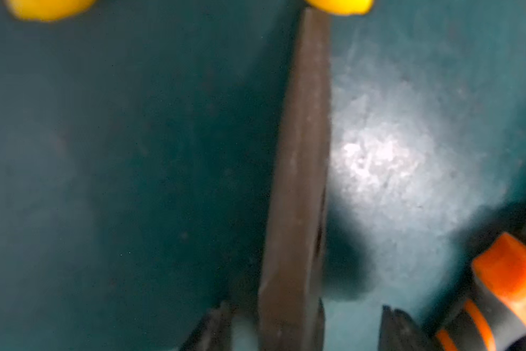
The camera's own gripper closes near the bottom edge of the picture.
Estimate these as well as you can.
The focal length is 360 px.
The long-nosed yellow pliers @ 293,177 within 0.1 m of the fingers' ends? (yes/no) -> yes
